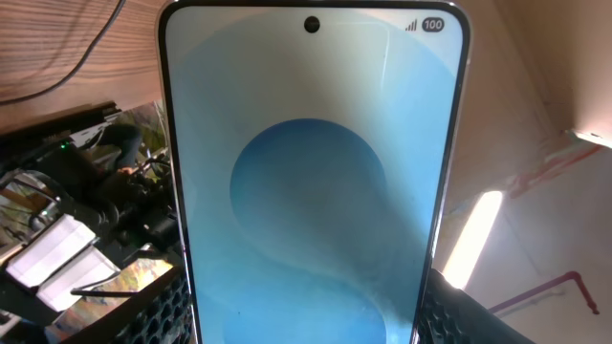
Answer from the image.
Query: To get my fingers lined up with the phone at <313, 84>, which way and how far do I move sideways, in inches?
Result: Right by 0.1 inches
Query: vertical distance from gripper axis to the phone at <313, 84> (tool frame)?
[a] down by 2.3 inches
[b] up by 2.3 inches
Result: b
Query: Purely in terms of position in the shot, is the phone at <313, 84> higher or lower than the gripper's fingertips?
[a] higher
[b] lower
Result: a
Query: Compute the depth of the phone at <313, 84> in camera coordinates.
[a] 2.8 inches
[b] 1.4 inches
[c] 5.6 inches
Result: a
